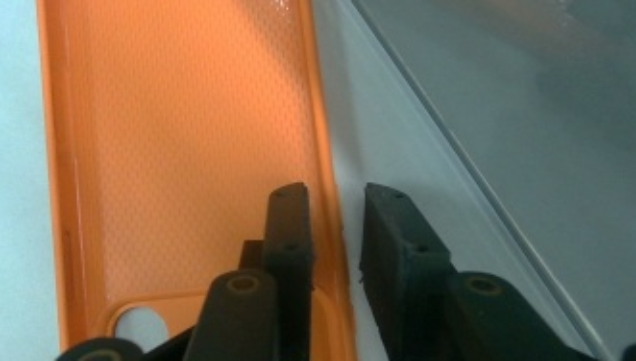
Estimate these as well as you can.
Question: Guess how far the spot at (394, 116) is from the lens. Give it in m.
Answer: 0.118 m

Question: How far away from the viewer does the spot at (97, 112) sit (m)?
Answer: 0.118 m

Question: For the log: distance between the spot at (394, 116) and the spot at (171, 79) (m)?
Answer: 0.064 m

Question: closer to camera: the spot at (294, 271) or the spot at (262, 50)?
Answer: the spot at (294, 271)

